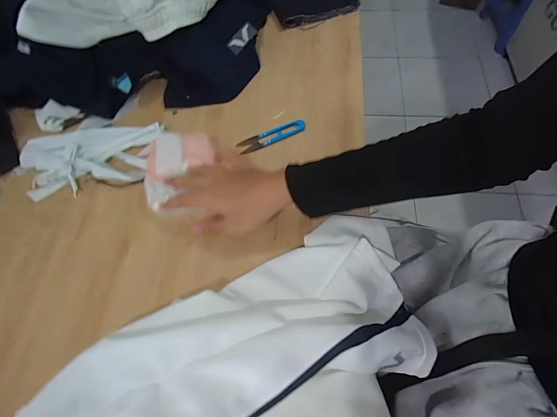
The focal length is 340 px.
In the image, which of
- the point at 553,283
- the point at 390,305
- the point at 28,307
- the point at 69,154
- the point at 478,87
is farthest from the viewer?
the point at 478,87

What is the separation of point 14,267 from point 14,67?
323mm

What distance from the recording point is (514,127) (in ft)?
1.100

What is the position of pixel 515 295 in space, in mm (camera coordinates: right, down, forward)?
(236, 86, 339)

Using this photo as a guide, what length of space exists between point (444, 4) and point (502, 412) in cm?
230.3

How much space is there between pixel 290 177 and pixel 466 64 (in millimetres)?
1894

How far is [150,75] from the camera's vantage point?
64.6 cm

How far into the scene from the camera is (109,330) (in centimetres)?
44.7

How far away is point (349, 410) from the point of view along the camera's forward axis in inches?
13.24

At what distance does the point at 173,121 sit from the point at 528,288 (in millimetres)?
568

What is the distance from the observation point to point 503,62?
182.0 cm

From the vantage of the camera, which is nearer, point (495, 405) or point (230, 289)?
point (495, 405)

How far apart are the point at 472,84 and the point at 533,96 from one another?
1779mm

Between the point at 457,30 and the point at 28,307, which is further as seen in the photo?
the point at 457,30

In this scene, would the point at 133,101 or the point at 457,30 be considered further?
the point at 457,30

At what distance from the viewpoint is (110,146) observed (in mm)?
588

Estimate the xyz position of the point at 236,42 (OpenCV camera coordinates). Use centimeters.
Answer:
(-7.8, -30.5, 62.7)

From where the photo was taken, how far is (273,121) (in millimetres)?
593

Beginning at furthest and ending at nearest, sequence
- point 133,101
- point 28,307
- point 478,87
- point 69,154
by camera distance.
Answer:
point 478,87
point 133,101
point 69,154
point 28,307

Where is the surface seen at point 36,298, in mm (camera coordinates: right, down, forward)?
(-341, 127, 481)

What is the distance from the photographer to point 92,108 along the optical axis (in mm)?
627

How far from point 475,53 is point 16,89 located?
2.079m

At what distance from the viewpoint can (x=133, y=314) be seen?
45.7cm
